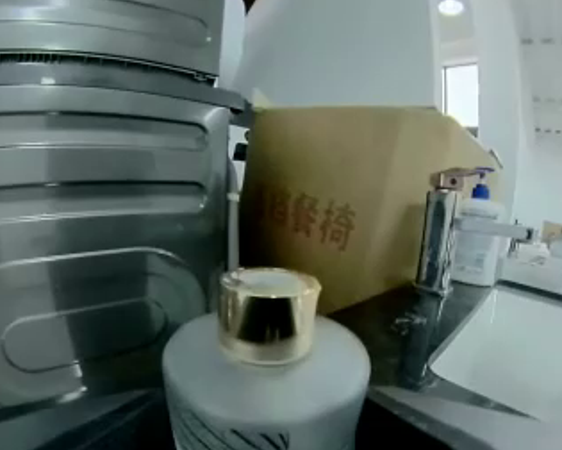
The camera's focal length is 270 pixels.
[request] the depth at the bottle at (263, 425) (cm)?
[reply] 5 centimetres.
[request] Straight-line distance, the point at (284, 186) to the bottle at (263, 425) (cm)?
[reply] 59 centimetres.
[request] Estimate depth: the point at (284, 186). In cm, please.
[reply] 62 centimetres.
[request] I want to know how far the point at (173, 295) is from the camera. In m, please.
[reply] 0.42 metres.
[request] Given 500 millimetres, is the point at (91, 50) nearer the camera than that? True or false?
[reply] True.
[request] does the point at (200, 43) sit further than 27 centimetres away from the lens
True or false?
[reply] True.
